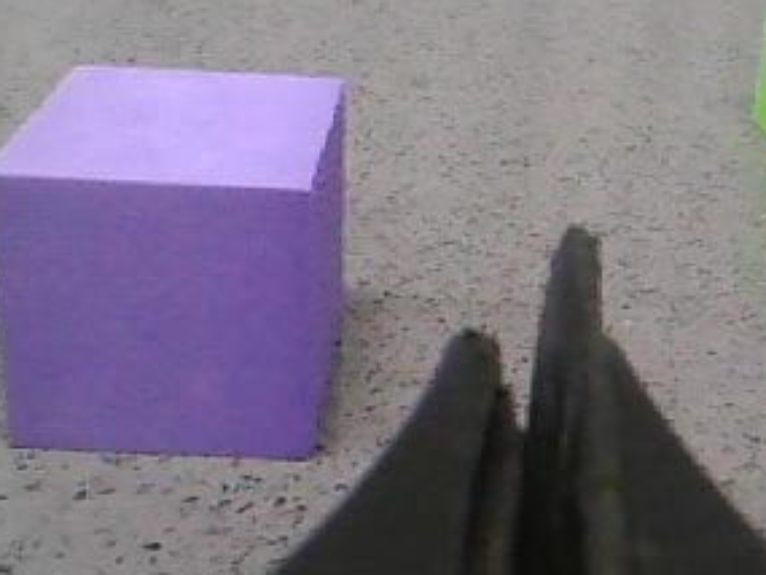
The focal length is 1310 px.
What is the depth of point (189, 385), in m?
0.25
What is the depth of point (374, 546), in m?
0.08
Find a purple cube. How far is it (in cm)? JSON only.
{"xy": [173, 259], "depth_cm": 24.4}
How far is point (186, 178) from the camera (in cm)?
24.2
